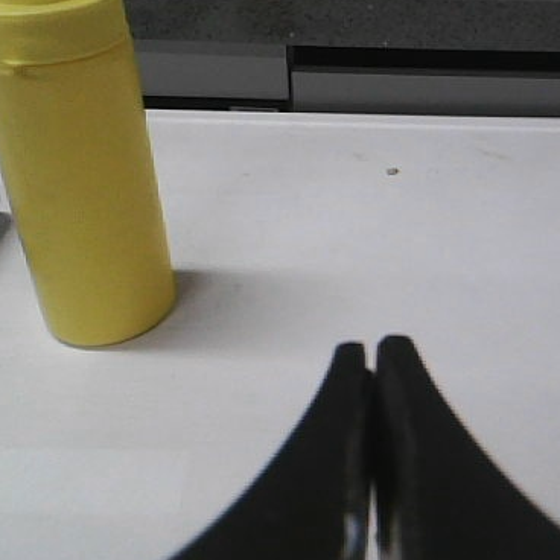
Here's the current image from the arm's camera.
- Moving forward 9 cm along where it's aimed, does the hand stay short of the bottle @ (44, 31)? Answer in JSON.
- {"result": true}
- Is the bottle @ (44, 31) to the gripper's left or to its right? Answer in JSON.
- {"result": "left"}
